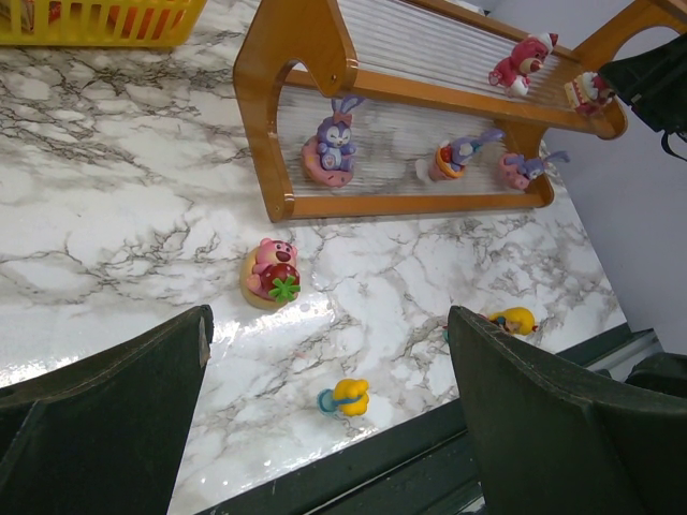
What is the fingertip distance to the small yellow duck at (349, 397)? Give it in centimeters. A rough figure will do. 22 centimeters.
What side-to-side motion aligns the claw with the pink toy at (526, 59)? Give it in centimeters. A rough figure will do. That's 19 centimeters right.
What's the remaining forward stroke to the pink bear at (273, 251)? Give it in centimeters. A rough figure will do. Approx. 16 centimeters.
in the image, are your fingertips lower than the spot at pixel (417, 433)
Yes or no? No.
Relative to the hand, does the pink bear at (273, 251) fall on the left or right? Looks like left.
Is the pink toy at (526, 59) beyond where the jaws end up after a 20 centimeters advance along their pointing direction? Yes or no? yes
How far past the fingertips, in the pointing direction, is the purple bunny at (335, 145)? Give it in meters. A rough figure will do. Approx. 0.29 meters.
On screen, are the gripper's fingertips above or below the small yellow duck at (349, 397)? The gripper's fingertips appear above the small yellow duck at (349, 397) in the picture.
